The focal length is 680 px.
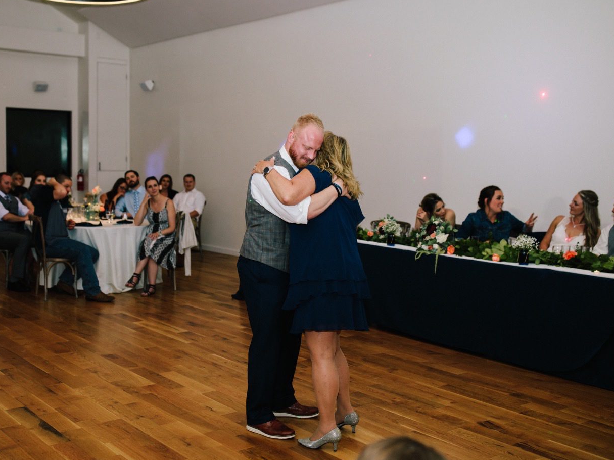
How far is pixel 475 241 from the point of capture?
5.83 m

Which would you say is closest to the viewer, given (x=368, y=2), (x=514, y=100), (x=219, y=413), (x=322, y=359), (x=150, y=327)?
(x=322, y=359)

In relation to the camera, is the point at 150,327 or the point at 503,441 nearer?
the point at 503,441

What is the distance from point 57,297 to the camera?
25.1ft

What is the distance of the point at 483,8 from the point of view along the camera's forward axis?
7.61 meters

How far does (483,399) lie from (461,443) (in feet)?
2.72

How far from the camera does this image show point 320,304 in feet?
11.0

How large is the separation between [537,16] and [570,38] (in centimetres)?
45

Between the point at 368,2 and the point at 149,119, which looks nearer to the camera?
the point at 368,2

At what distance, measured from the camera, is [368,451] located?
1.18 m

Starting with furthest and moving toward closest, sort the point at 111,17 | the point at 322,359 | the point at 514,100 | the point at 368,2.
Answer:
the point at 111,17 > the point at 368,2 > the point at 514,100 > the point at 322,359

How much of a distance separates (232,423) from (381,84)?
5899 millimetres

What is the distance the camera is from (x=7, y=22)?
12.8m

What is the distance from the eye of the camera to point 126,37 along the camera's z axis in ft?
44.1

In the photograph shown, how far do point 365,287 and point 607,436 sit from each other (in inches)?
67.3

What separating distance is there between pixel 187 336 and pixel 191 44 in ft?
25.3

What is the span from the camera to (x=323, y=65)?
9.69 m

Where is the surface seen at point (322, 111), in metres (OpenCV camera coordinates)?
(0.22, -1.69, 9.75)

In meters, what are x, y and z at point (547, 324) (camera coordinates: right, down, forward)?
(1.75, 0.69, 5.00)

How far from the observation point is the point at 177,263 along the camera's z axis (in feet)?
33.8

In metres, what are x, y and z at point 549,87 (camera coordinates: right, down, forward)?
(2.50, -1.47, 7.09)

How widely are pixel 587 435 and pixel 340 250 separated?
186 centimetres

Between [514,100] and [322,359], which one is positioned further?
[514,100]
